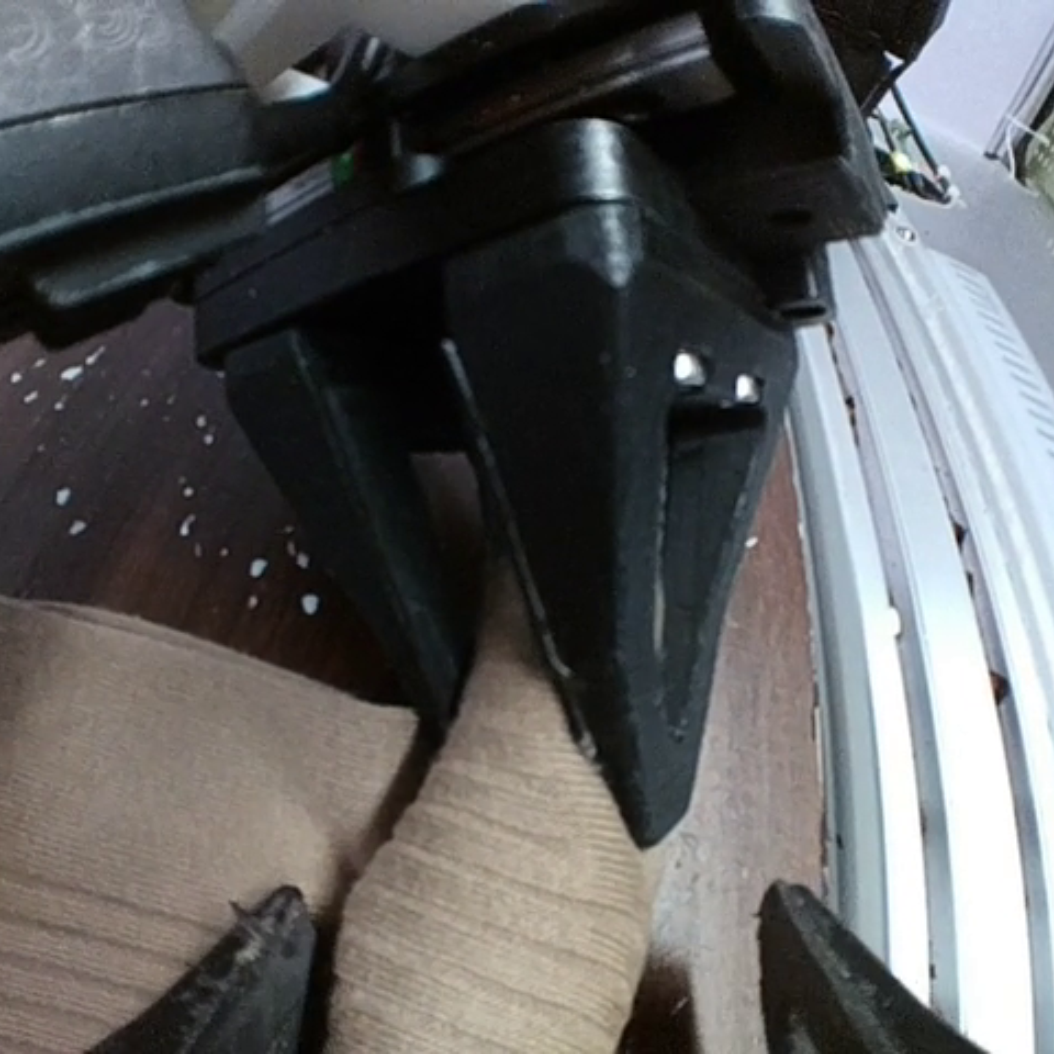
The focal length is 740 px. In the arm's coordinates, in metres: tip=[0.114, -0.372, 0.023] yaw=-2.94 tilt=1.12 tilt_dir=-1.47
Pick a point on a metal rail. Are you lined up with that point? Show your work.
Metal rail: pixel (929, 659)
Spot straight below the gripper: (538, 926)
Offset right in the picture ~ 0.099 m
Offset up in the picture ~ 0.061 m
Picture right, in the arm's axes = (cos(yaw), sin(yaw)) = (cos(-2.94), sin(-2.94)) = (-0.980, -0.200)
Picture up, in the arm's axes = (-sin(yaw), cos(yaw)) = (0.200, -0.980)
Move = offset right * picture right + offset up * picture up = 0.099 * (-0.980, -0.200) + 0.061 * (0.200, -0.980) = (-0.085, -0.080) m
Target = tip + move = (0.114, -0.372) + (-0.085, -0.080) = (0.029, -0.452) m
Length of the move = sqrt((-0.085)**2 + (-0.080)**2) = 0.117 m
Lined up (within 0.02 m)? 0.117 >= 0.02, so no
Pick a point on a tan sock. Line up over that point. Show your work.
Tan sock: pixel (73, 769)
Spot straight below the gripper: (538, 926)
Offset right in the picture ~ -0.072 m
Offset up in the picture ~ 0.016 m
Picture right, in the arm's axes = (cos(yaw), sin(yaw)) = (cos(-2.94), sin(-2.94)) = (-0.980, -0.200)
Picture up, in the arm's axes = (-sin(yaw), cos(yaw)) = (0.200, -0.980)
Move = offset right * picture right + offset up * picture up = -0.072 * (-0.980, -0.200) + 0.016 * (0.200, -0.980) = (0.074, -0.001) m
Target = tip + move = (0.114, -0.372) + (0.074, -0.001) = (0.188, -0.373) m
Length of the move = sqrt(0.074**2 + (-0.001)**2) = 0.074 m
Lined up to begin with (within 0.02 m)? 0.074 >= 0.02, so no
